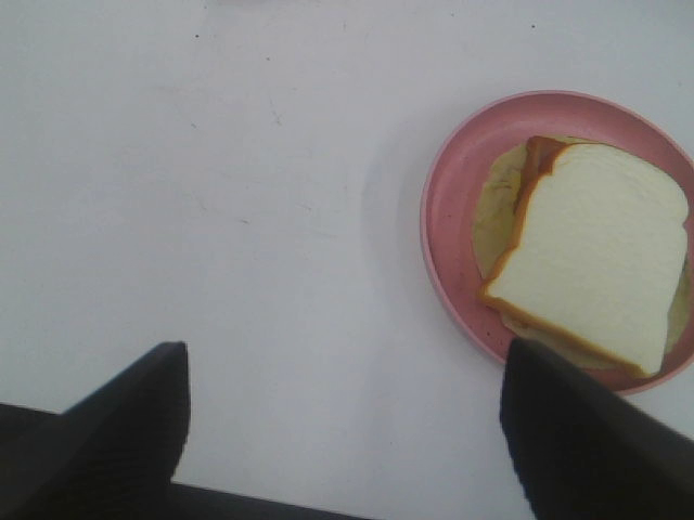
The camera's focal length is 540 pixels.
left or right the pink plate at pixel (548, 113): right
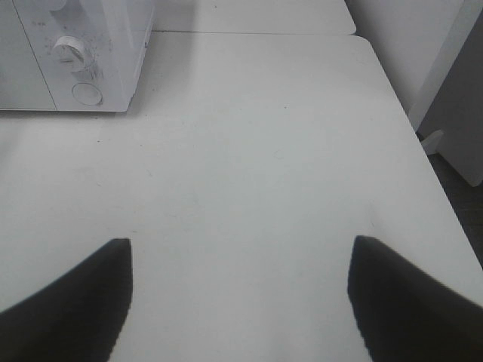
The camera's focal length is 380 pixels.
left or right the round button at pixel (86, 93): left
